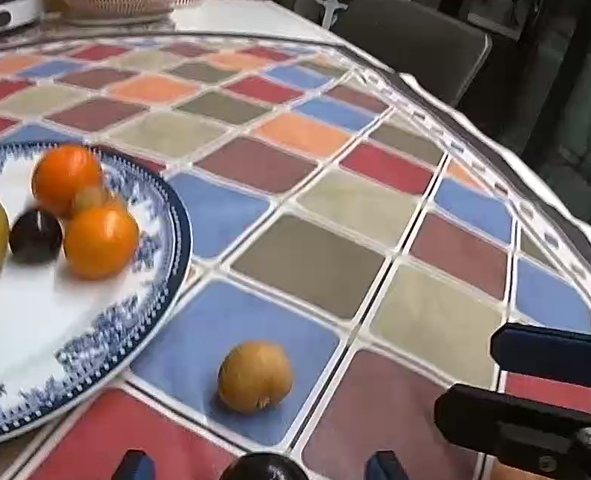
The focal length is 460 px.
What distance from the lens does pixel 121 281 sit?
18.9 centimetres

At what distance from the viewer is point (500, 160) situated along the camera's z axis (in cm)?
45.4

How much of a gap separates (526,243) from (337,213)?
0.513ft

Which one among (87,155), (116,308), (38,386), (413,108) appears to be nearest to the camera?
(38,386)

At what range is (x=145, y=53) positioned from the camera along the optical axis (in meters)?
0.508

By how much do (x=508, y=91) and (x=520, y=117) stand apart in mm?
118

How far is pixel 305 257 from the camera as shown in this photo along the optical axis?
0.241m

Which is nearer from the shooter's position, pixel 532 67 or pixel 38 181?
pixel 38 181

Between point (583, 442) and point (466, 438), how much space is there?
4.0 centimetres

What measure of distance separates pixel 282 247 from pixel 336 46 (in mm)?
585

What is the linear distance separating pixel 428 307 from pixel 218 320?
0.360ft

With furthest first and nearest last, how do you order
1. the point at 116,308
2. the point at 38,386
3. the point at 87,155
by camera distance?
the point at 87,155, the point at 116,308, the point at 38,386

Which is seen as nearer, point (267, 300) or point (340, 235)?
point (267, 300)

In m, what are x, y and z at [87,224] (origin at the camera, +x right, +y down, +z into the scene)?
(-0.089, -0.010, 0.184)

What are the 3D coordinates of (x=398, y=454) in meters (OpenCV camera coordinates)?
(0.041, 0.080, 0.158)

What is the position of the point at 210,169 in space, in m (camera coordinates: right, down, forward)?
(-0.055, -0.047, 0.295)

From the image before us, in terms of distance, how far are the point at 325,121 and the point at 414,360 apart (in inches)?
10.43

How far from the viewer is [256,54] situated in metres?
0.567

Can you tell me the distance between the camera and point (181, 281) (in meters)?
0.186

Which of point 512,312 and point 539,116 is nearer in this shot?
point 512,312

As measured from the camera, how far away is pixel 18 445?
127 mm

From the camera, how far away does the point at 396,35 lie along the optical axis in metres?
0.740

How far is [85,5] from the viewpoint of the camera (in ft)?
1.952
